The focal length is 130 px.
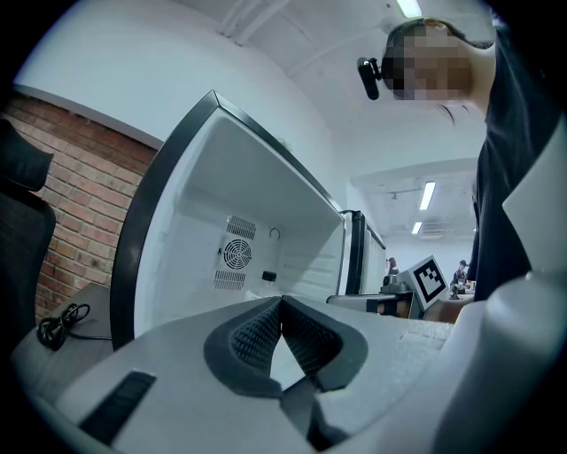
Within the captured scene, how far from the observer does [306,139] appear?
1188mm

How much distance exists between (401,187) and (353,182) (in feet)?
6.630

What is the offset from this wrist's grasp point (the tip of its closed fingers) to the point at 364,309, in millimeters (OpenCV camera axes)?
(112, 66, 49)

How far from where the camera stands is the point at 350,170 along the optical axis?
149.3 cm

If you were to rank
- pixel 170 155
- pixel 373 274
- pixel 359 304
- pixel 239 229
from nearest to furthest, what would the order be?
1. pixel 170 155
2. pixel 359 304
3. pixel 239 229
4. pixel 373 274

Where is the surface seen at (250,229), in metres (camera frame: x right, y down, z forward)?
(-0.095, 0.006, 0.389)

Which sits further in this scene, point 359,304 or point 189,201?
point 189,201

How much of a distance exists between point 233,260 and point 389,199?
3.845m

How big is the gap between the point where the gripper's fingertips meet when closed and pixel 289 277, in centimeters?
33.4

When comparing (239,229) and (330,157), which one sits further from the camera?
(330,157)

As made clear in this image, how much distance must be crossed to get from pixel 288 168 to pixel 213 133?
120 mm

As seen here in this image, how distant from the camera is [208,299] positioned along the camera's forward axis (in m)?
0.288

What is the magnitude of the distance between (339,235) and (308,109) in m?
1.807

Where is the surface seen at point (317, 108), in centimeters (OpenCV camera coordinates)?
(50.9, -170.7, 151.4)

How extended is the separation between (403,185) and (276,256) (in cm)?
344.6

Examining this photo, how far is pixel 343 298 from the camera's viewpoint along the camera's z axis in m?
0.178

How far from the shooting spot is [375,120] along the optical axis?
134.0cm

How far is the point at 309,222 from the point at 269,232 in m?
0.137

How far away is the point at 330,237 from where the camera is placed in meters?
0.372

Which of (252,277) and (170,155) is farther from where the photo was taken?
(252,277)

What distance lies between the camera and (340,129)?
5.680ft

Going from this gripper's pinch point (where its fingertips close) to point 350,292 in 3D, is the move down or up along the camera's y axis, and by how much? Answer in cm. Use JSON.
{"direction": "down", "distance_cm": 11.2}

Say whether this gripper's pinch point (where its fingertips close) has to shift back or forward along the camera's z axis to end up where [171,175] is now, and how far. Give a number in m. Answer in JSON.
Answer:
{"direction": "back", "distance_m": 0.018}

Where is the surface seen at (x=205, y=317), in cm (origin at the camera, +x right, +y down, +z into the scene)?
(-4.5, 5.3, 6.3)

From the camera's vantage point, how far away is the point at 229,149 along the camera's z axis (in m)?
0.170

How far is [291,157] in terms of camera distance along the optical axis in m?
0.211

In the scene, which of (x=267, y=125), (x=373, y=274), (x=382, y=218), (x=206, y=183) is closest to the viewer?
(x=206, y=183)
